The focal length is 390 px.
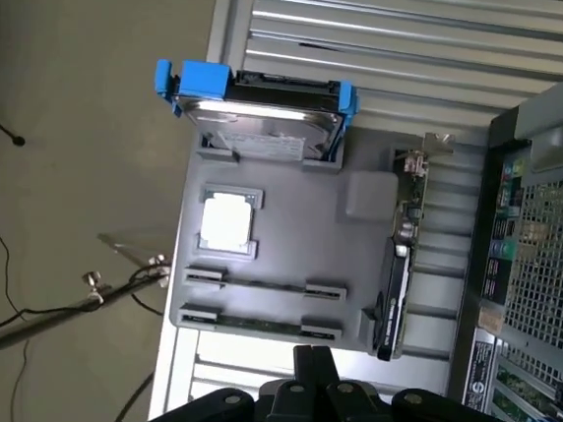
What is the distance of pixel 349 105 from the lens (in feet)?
0.686

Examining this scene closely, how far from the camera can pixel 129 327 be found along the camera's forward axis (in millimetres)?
1216

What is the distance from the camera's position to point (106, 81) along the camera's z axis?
1250 millimetres

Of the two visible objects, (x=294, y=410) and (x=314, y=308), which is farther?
(x=314, y=308)

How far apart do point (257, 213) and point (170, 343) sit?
15.0 centimetres

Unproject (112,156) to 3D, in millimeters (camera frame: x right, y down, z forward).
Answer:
(-540, -173, 1236)

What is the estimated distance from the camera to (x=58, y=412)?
1216 mm

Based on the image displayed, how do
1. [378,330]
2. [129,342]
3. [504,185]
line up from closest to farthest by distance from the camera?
[378,330] < [504,185] < [129,342]

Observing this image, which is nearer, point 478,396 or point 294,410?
point 294,410

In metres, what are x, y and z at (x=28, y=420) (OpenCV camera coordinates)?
(-0.810, 0.670, 1.220)

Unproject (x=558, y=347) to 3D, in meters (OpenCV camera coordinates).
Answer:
(0.174, 0.086, 0.240)

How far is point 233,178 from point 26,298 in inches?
47.13

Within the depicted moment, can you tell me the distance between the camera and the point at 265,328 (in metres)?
0.349

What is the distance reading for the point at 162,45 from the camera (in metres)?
1.247

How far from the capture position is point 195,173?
1.211 feet

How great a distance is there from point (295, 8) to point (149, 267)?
0.615 metres

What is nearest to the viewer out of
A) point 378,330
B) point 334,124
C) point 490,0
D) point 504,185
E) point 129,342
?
point 334,124

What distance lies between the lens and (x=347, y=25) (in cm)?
37.9

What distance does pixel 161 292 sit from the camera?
121.4 cm

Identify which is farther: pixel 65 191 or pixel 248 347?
pixel 65 191

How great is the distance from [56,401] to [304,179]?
1.297 m

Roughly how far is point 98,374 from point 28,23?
1.172m

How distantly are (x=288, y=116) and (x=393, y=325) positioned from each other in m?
0.171
